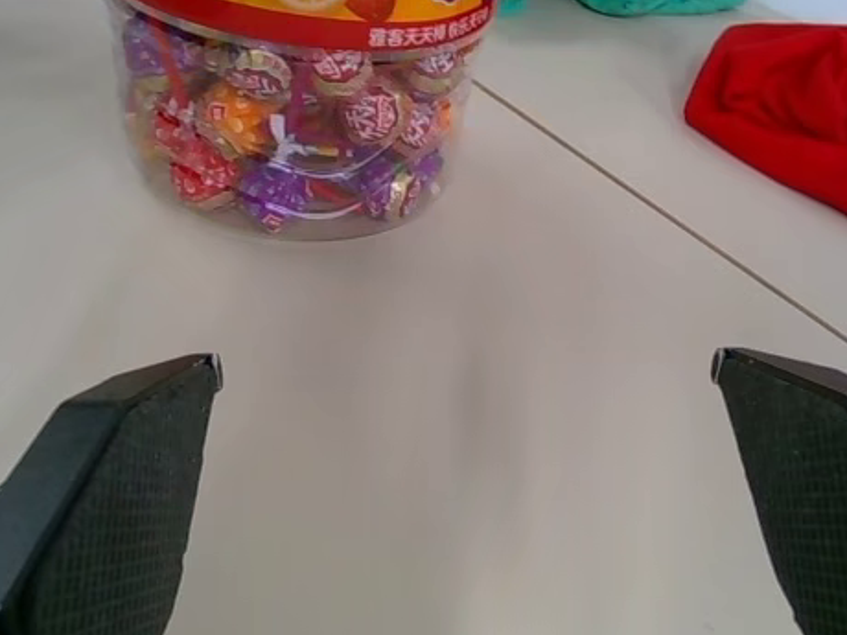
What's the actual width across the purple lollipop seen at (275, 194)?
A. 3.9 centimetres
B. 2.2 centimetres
B
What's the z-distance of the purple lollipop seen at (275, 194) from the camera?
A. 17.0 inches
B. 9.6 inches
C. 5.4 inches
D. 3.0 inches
B
